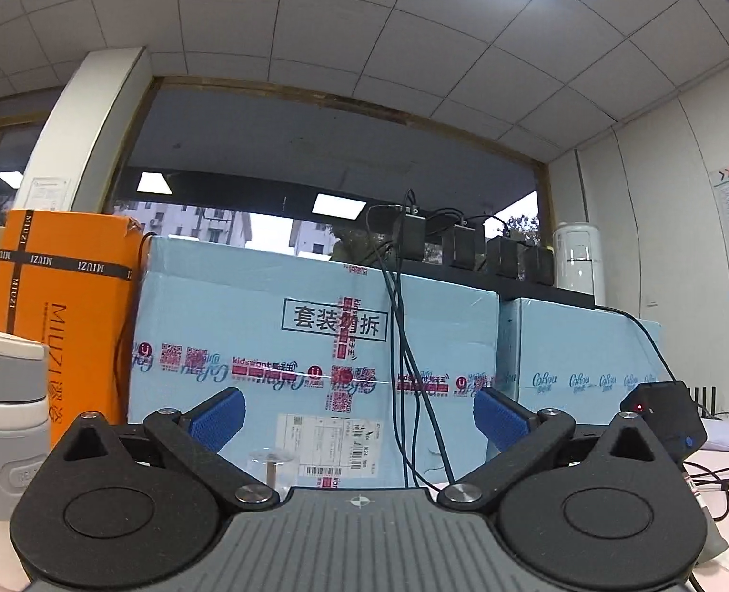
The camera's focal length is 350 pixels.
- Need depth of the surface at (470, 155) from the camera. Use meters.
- Depth: 2.849 m.
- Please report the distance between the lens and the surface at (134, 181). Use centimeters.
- Depth: 300.2 cm.
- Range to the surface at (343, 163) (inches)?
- Depth: 129.1 in.
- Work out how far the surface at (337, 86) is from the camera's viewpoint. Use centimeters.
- It's 217.3 cm away.
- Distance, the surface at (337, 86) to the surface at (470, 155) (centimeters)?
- That's roughly 132.4 cm.
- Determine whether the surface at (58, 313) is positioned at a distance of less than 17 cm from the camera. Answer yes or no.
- no
